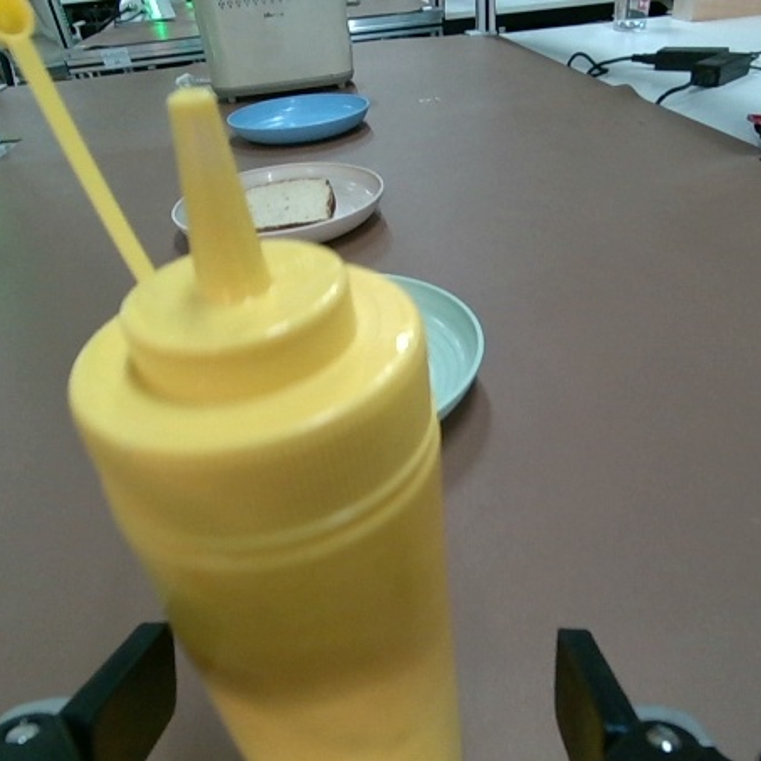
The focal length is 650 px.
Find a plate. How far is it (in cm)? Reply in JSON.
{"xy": [360, 188], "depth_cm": 64.1}
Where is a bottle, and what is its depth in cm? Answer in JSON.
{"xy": [251, 402], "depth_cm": 9.3}
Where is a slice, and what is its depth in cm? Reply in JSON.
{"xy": [293, 202], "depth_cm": 61.6}
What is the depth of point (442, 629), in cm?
14.6
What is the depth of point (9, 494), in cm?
33.4
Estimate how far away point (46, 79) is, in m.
0.14
